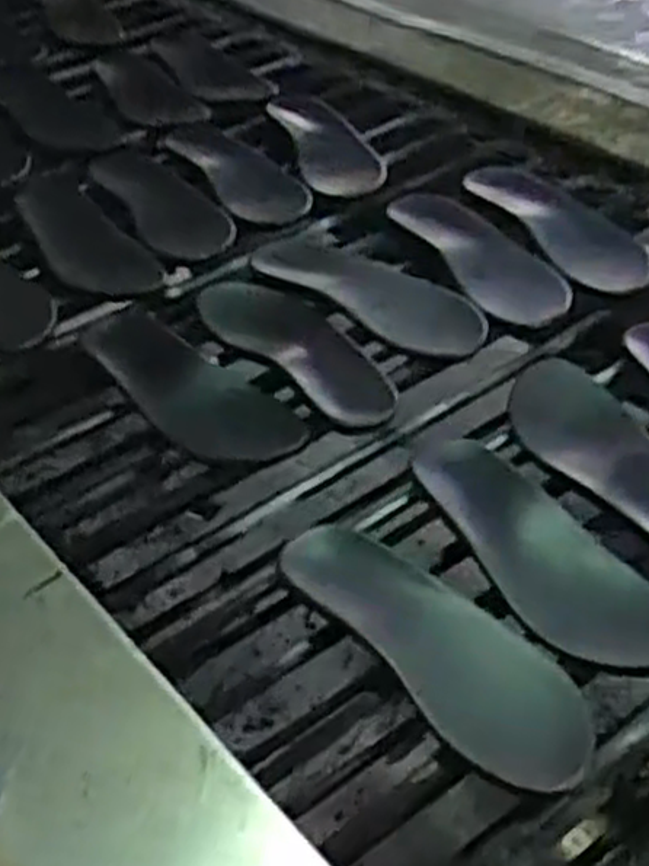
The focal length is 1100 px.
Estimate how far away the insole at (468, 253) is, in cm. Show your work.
Edges: (394, 200), (559, 319)
True size ~ 20.2 cm
Size in pixels = sqrt((559 - 394)**2 + (319 - 200)**2) = 203 px
Depth = focal length * true size / size in pixels = 1100 * 20.2 / 203 = 109.5 cm
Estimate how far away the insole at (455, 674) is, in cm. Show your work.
Edges: (320, 526), (577, 784)
True size ~ 24.6 cm
Size in pixels = sqrt((577 - 320)**2 + (784 - 526)**2) = 364 px
Depth = focal length * true size / size in pixels = 1100 * 24.6 / 364 = 74.3 cm
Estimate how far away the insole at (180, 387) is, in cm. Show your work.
Edges: (89, 328), (282, 457)
True size ~ 20.6 cm
Size in pixels = sqrt((282 - 89)**2 + (457 - 328)**2) = 232 px
Depth = focal length * true size / size in pixels = 1100 * 20.6 / 232 = 97.7 cm
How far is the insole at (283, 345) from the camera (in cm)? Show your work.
Edges: (212, 284), (393, 416)
True size ~ 20.4 cm
Size in pixels = sqrt((393 - 212)**2 + (416 - 284)**2) = 224 px
Depth = focal length * true size / size in pixels = 1100 * 20.4 / 224 = 100.2 cm
